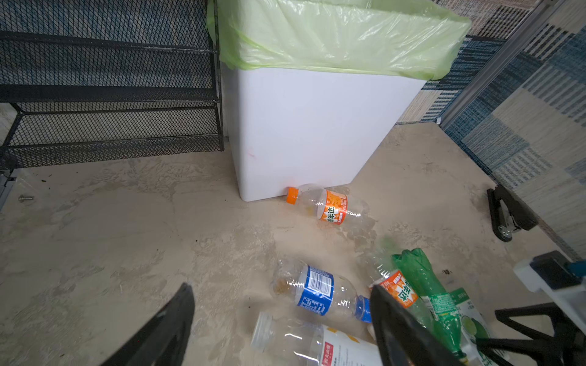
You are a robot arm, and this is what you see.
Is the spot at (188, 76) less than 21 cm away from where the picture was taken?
Nope.
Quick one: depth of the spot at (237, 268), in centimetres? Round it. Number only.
34
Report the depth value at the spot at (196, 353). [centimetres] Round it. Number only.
27
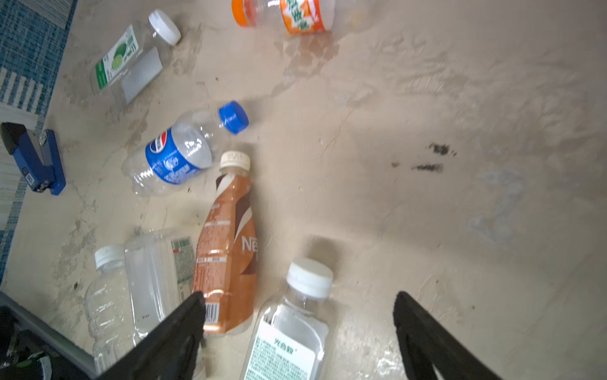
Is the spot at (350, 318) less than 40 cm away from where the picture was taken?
Yep.
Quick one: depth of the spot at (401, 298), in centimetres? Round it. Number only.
9
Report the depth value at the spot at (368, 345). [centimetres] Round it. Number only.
19
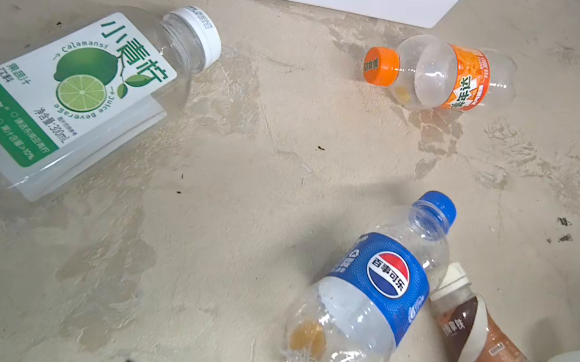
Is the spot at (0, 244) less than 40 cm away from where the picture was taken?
Yep.
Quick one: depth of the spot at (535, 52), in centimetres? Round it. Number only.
49
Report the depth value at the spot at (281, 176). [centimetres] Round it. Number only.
29
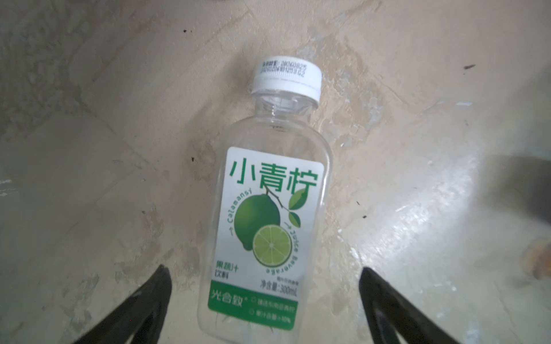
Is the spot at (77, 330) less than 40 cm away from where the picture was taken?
Yep.
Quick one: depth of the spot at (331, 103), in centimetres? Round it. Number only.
14
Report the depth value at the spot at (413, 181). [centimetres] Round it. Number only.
14
